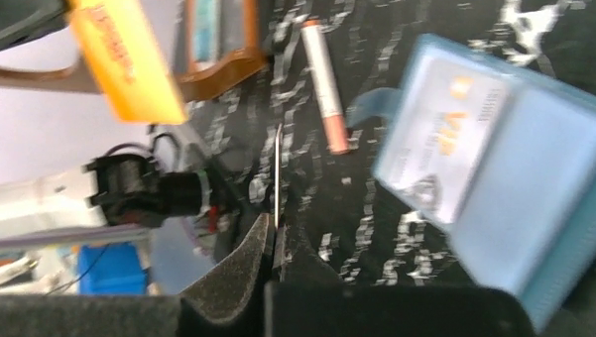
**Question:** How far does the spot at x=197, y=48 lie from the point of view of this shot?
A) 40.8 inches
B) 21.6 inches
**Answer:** B)

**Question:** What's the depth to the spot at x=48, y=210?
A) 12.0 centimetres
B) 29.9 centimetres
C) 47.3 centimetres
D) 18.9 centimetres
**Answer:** C)

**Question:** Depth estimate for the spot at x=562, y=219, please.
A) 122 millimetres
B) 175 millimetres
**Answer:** B)

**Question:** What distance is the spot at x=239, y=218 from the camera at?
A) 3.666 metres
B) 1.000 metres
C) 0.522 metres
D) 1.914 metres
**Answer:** C)

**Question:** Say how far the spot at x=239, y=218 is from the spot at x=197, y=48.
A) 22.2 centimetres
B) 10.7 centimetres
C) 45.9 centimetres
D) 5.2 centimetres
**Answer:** A)

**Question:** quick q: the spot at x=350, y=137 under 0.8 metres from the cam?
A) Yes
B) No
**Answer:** A)

